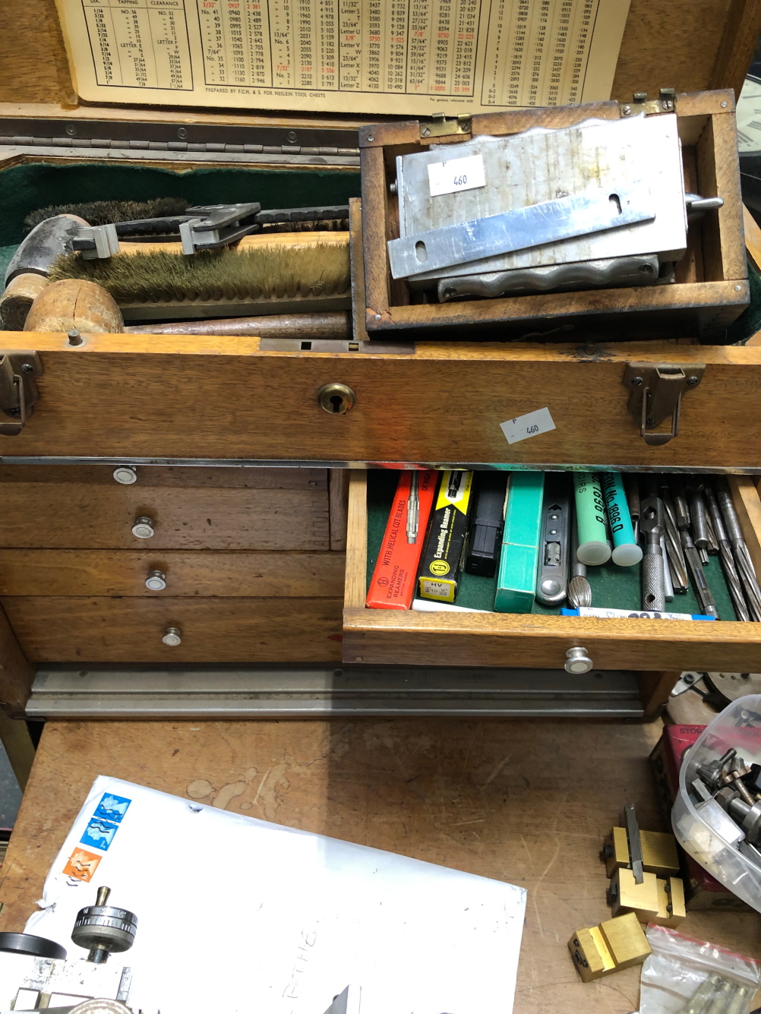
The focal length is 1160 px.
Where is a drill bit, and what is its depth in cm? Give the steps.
Pixel: (727, 557)
Edge pixels: (707, 486), (746, 622)
Apparent size = sqrt((746 - 707)**2 + (622 - 486)**2) = 141 px
Actual size ~ 9.0 cm
Distance from the camera = focal length * actual size / apparent size = 1160 * 9.0 / 141 = 74.0 cm
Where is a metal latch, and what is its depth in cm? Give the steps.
Pixel: (658, 396)
Edge pixels: (642, 439), (671, 364)
Apparent size = sqrt((671 - 642)**2 + (439 - 364)**2) = 80 px
Actual size ~ 4.9 cm
Distance from the camera = focal length * actual size / apparent size = 1160 * 4.9 / 80 = 71.0 cm
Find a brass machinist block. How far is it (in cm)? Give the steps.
Pixel: (609, 947)
Edge pixels: (573, 960), (643, 933)
Apparent size = sqrt((643 - 573)**2 + (960 - 933)**2) = 75 px
Actual size ~ 5.0 cm
Distance from the camera = focal length * actual size / apparent size = 1160 * 5.0 / 75 = 77.3 cm
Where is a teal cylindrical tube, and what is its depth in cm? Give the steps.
Pixel: (590, 519)
Edge pixels: (585, 472), (595, 563)
Apparent size = sqrt((595 - 585)**2 + (563 - 472)**2) = 92 px
Actual size ~ 5.9 cm
Distance from the camera = focal length * actual size / apparent size = 1160 * 5.9 / 92 = 74.4 cm
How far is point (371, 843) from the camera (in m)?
0.824
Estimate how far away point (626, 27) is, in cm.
90.1
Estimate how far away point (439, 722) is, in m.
0.902
